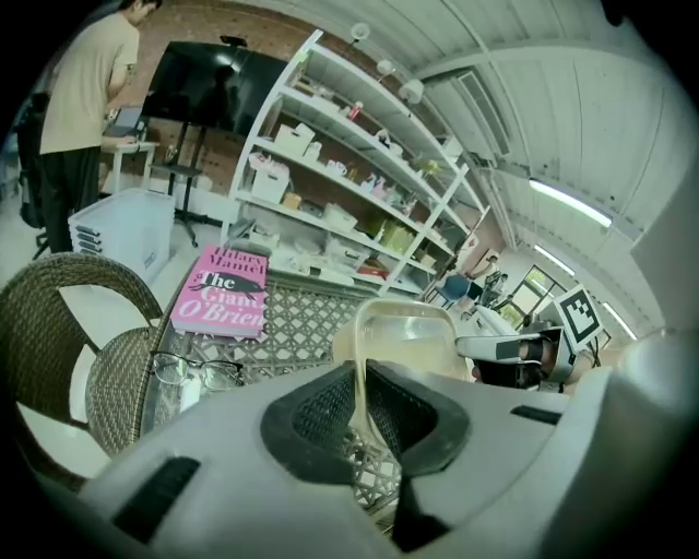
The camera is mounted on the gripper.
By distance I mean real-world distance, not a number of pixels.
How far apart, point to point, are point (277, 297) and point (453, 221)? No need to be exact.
~258 cm
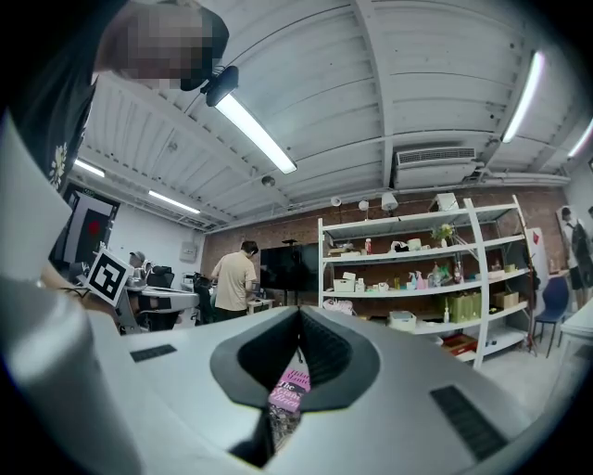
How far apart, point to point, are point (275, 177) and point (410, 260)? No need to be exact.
~254 cm
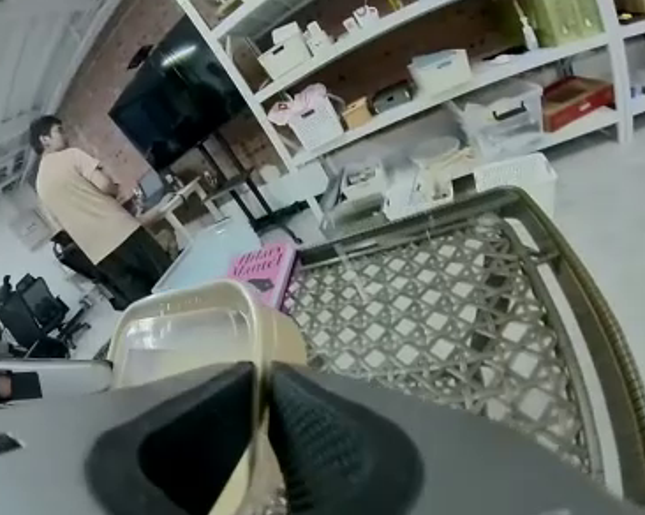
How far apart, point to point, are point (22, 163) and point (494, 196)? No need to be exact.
~554 cm
